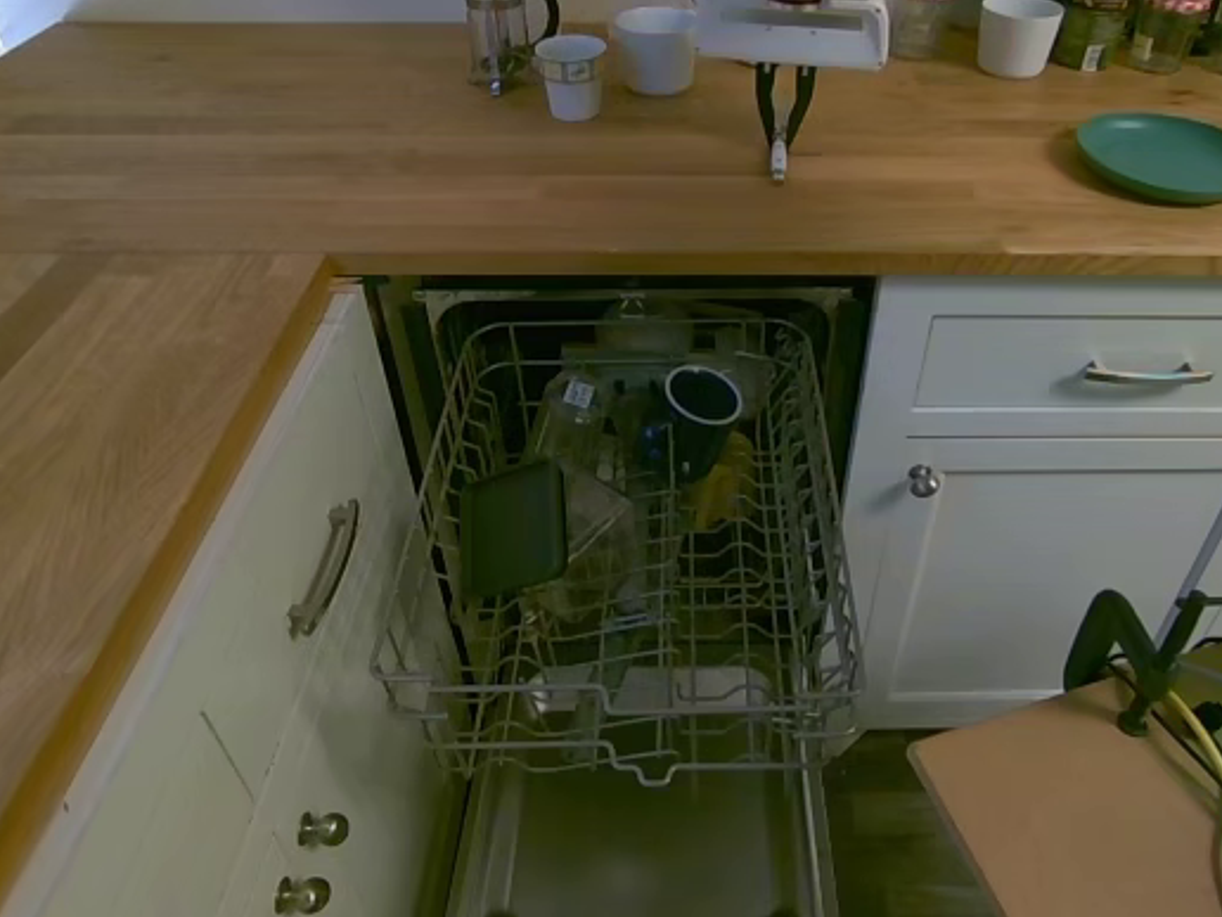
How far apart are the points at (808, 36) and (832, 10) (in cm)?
3.4
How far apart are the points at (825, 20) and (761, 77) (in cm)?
8.8
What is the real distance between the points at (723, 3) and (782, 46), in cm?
7.3
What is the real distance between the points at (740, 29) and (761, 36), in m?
0.02
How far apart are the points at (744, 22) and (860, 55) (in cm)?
12.2
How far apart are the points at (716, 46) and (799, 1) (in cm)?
9.8
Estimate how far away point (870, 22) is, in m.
0.93
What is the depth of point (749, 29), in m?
0.95
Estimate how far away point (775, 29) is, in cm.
94.7
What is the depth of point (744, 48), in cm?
96.3
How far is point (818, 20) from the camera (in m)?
0.94
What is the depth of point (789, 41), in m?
0.95
